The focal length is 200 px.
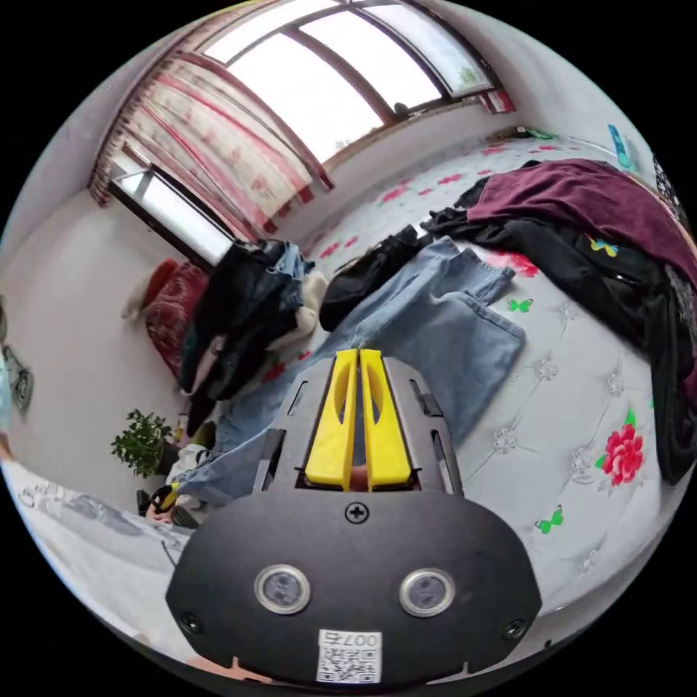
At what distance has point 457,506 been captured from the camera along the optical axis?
0.139ft

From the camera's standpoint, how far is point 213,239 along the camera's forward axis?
138.5 cm

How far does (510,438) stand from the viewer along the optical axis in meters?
0.197

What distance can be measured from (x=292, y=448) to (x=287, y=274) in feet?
1.910

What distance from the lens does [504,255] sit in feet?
1.094

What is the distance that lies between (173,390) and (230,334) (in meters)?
1.198

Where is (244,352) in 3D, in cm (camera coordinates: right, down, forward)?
(-38.5, -1.1, 68.9)

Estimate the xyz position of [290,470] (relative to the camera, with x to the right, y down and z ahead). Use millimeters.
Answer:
(-20, 38, 60)

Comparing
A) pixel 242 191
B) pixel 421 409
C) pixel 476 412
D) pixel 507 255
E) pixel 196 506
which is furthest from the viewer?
pixel 242 191

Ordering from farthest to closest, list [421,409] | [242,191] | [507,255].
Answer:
[242,191] → [507,255] → [421,409]

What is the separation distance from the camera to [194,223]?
4.124 feet

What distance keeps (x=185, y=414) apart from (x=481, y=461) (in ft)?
4.944

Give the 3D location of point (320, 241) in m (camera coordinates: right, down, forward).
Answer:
(-0.199, -0.769, 1.252)

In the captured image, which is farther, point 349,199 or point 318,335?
point 349,199

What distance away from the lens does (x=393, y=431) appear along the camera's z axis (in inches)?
2.83

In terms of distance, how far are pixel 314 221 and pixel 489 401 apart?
1.698 meters

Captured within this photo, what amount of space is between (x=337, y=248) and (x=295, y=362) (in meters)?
0.668

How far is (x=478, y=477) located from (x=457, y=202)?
77.5cm

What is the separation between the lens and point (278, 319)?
0.592 metres

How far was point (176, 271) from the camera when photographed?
1.117 metres

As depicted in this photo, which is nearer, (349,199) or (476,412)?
(476,412)

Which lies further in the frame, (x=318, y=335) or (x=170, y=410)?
(x=170, y=410)

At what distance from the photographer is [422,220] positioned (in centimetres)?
61.4
